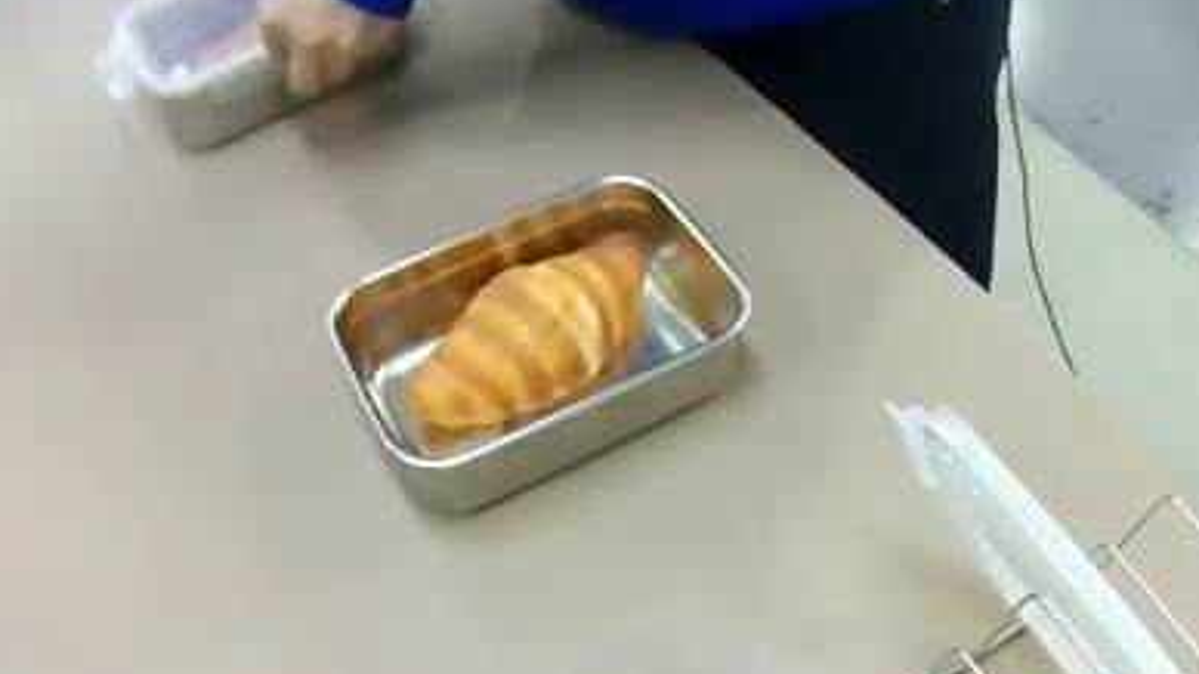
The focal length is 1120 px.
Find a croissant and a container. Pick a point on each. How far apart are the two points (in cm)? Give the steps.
Croissant: pixel (548, 329), depth ≈ 54.2 cm
Container: pixel (397, 313), depth ≈ 55.9 cm
Offset across the image ≈ 7.9 cm
Depth offset = 55.9 − 54.2 = 1.7 cm
Straight-line distance = √(offset across the image² + depth offset²) = √(7.9² + 1.7²) = 8.1 cm
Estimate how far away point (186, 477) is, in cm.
54.8
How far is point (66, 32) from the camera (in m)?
0.803
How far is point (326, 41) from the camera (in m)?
0.627
